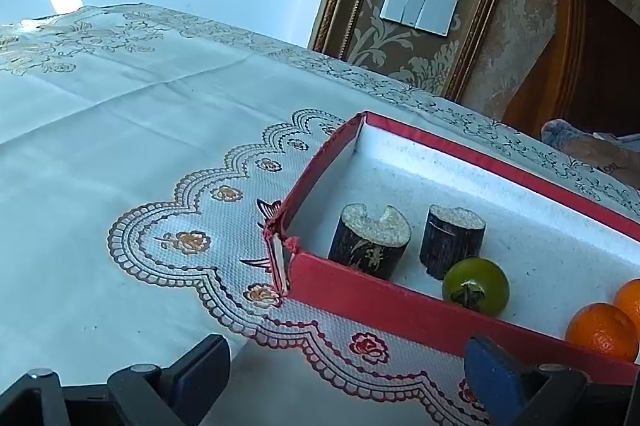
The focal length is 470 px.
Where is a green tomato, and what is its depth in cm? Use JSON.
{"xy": [473, 283], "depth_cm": 21.6}
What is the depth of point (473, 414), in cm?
18.5
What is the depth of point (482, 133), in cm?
53.9
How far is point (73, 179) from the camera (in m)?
0.229
